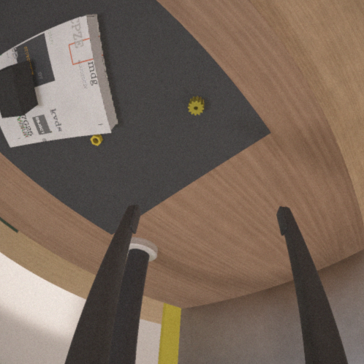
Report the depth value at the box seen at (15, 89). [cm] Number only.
19.7
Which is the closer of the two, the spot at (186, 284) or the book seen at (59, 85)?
book seen at (59, 85)
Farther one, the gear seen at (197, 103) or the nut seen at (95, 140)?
nut
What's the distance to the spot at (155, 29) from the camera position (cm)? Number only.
20.2
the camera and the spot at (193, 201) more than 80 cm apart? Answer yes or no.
No.
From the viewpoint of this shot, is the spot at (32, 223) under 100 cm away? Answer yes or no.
Yes.
